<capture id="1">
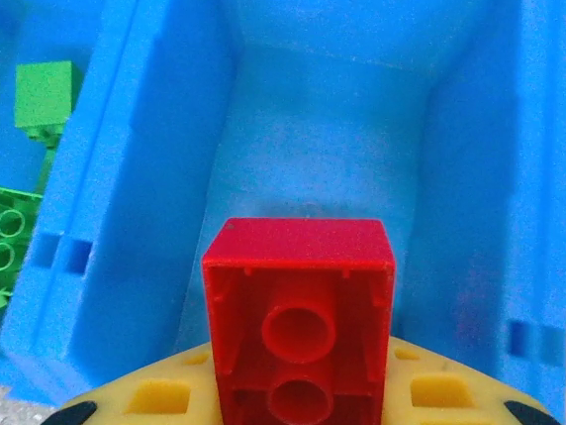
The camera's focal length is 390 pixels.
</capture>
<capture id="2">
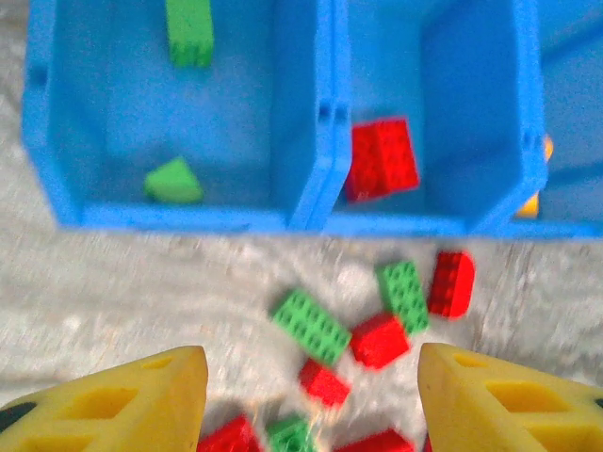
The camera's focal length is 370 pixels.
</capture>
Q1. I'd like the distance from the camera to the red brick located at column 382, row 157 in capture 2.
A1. Around 32.1 cm

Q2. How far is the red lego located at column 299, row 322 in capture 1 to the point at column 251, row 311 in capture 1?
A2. Around 0.8 cm

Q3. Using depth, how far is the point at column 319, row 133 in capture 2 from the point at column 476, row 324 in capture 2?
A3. Around 27.2 cm

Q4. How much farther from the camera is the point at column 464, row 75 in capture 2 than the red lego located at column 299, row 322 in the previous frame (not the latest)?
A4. 25.0 cm

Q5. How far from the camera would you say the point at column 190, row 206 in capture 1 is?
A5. Around 21.1 cm

